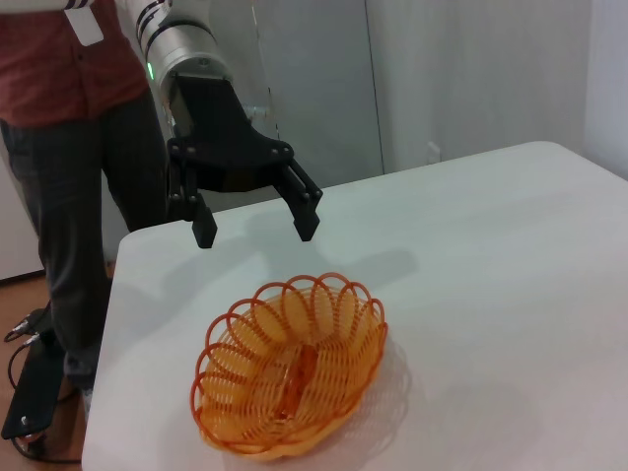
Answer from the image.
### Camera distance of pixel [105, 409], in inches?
roughly 18.9 inches

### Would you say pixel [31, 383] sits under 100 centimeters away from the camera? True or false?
false

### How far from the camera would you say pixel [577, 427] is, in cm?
roughly 41.0 centimeters

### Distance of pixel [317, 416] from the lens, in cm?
roughly 42.2 centimeters

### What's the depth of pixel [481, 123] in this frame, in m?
roughly 1.153 meters

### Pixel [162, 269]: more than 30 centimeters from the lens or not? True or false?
true

